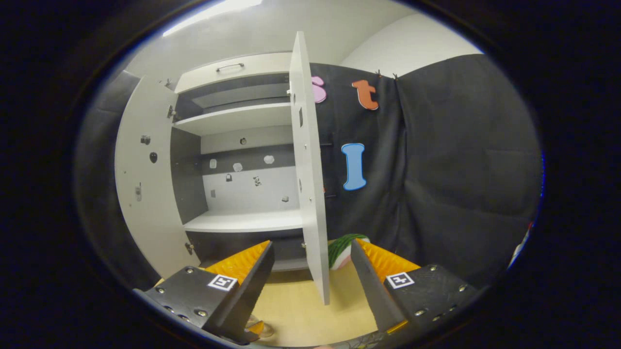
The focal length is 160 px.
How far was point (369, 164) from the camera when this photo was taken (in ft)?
3.055

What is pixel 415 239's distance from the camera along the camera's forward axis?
2.963 ft

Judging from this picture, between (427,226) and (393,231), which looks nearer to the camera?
(427,226)

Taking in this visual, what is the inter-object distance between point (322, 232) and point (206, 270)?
0.194 meters

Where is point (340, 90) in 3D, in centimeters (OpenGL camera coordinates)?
(18.3, 61.5, -81.1)

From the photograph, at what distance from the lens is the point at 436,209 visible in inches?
29.33

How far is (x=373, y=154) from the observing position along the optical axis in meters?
0.927

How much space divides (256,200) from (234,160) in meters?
0.250

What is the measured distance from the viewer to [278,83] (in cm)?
52.6

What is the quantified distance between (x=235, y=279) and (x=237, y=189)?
2.343 ft

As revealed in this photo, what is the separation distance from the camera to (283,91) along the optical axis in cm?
62.5

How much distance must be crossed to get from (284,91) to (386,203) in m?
1.008

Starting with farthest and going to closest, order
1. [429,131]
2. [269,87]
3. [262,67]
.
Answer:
1. [429,131]
2. [269,87]
3. [262,67]

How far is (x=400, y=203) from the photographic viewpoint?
1024 mm

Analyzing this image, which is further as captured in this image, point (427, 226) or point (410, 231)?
point (410, 231)

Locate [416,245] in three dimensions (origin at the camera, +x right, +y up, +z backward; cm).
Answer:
(80.4, -58.3, -88.2)

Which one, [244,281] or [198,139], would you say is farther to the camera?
[198,139]

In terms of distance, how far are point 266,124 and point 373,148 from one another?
25.91 inches

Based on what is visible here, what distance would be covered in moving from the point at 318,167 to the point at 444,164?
0.915 m

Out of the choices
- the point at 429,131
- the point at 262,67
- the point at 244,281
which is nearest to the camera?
the point at 244,281

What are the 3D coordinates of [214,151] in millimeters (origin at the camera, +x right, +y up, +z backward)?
(-485, 152, -658)

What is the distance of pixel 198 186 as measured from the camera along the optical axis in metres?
0.603

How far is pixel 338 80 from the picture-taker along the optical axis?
2.623 ft
